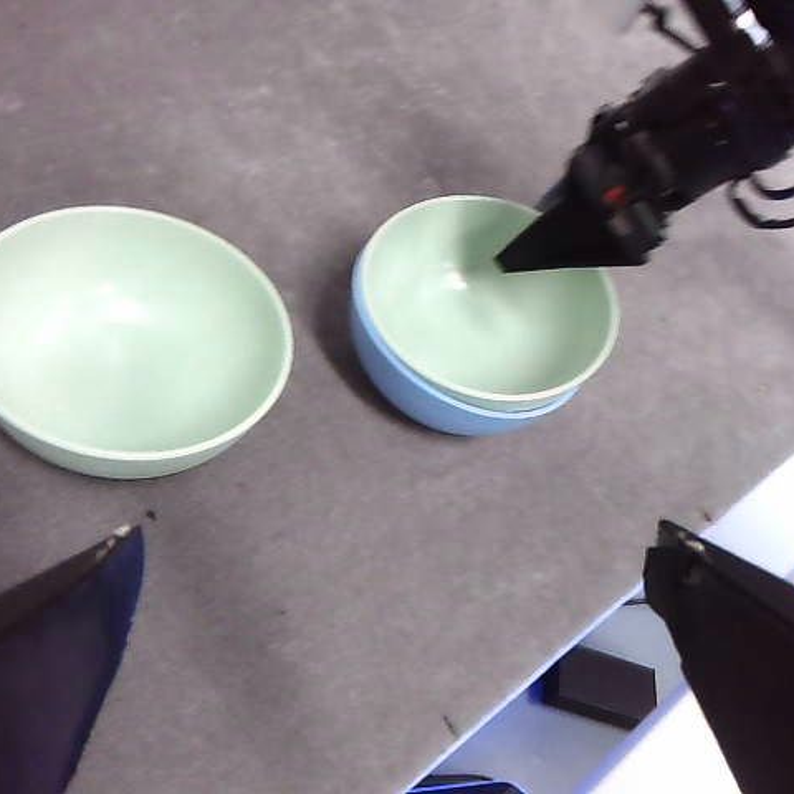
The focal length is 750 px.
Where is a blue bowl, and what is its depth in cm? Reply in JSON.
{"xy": [429, 406], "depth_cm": 38.0}
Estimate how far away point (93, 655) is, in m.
0.11
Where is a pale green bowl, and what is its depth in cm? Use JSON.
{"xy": [119, 338], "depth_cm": 37.7}
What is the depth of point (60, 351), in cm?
35.9
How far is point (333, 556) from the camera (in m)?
0.36
